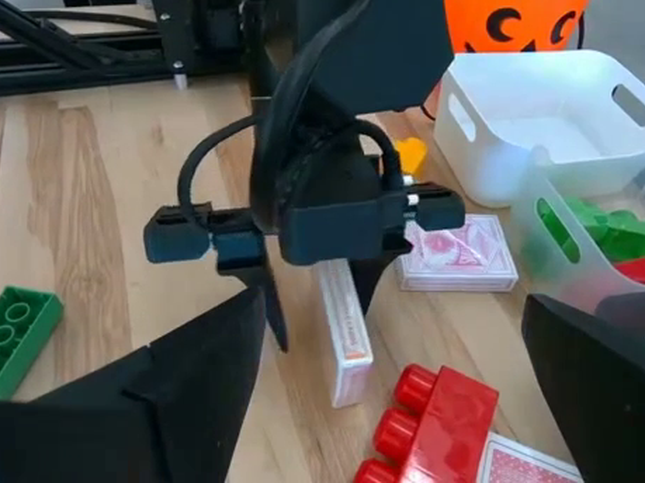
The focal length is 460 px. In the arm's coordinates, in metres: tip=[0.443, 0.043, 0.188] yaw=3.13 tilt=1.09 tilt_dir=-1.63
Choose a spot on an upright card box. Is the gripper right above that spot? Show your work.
Upright card box: pixel (342, 333)
Where the gripper would land: below the image
Error right in the image ≈ -0.005 m
Error up in the image ≈ 0.070 m
Image right, in the arm's axes = (cos(yaw), sin(yaw)) = (cos(3.13), sin(3.13)) = (-1.000, 0.012)
Image up, in the arm's axes = (-sin(yaw), cos(yaw)) = (-0.012, -1.000)
Move = error right × image right + error up × image up = -0.005 × (-1.000, 0.012) + 0.070 × (-0.012, -1.000) = (0.004, -0.070) m
New position = tip + move = (0.443, 0.043) + (0.004, -0.070) = (0.447, -0.027) m
Distance to move = √(0.004² + (-0.070)²) = 0.070 m
Lined up (within 0.02 m)? 0.070 ≥ 0.02, so no
